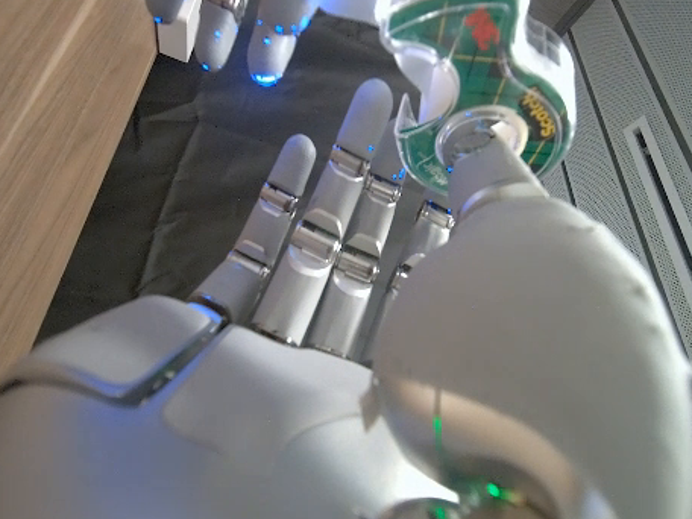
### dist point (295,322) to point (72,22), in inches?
15.3 in

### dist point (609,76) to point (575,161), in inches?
14.0 in

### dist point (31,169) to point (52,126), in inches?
1.8 in

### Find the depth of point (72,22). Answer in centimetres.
32.2 cm

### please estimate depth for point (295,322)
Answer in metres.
0.104 m

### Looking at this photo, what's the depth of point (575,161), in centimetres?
157.8 cm

